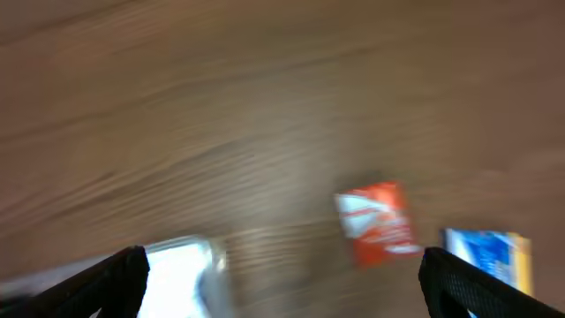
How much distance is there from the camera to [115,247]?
0.373m

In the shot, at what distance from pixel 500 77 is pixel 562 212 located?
187 millimetres

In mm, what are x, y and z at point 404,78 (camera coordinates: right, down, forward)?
(172, -110, 392)

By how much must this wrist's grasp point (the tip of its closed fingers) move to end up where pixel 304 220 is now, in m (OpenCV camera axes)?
(0.031, 0.045, 0.273)

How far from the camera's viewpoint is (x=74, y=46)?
16.73 inches

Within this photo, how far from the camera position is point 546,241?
34.9cm

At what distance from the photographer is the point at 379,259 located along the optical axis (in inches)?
12.86

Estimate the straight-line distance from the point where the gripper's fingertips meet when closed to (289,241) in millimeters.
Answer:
279

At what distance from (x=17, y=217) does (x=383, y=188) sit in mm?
485

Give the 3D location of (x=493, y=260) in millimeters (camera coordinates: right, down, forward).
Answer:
(244, 117, 324)

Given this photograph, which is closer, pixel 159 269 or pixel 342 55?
pixel 159 269

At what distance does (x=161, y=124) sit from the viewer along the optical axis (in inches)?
15.66

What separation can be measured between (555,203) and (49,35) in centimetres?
73.9

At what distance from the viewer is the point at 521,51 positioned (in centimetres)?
39.0

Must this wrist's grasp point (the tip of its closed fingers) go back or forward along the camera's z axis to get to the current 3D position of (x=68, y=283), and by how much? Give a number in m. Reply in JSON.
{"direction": "back", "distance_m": 0.027}

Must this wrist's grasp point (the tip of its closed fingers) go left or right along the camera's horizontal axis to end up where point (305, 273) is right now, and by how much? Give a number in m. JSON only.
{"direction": "right", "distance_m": 0.031}

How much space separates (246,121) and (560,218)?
0.414 m

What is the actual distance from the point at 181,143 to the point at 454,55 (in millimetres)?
396

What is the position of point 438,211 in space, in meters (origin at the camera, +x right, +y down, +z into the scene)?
(0.201, 0.068, 0.362)

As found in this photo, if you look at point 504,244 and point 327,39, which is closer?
point 504,244

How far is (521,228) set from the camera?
1.157ft

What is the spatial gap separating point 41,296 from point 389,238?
0.328 m

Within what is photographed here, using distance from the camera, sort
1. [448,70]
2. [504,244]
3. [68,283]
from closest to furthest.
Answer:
[68,283] < [504,244] < [448,70]

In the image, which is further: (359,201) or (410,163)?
(410,163)

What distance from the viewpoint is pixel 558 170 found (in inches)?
14.24

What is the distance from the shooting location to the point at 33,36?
43.1 centimetres

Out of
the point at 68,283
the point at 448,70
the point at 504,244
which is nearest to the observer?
the point at 68,283
